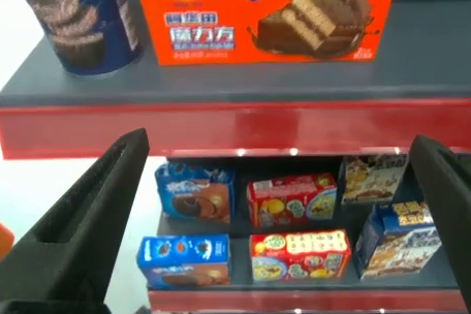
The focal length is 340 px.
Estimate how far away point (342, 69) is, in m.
0.256
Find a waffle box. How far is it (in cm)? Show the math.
Position in the image: (253, 18)
Edges: (147, 19), (385, 19)
Apparent size = 385 - 147 = 238 px
Physical size ≈ 16.7 cm
Distance = focal length * physical size / apparent size = 340 * 16.7 / 238 = 23.9 cm
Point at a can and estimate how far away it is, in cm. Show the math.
Position in the image: (79, 0)
Edges: (44, 28), (127, 1)
Apparent size = sqrt((127 - 44)^2 + (28 - 1)^2) = 87 px
Physical size ≈ 6.1 cm
Distance = focal length * physical size / apparent size = 340 * 6.1 / 87 = 23.8 cm
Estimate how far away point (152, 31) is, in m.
0.245
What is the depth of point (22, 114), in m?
0.245
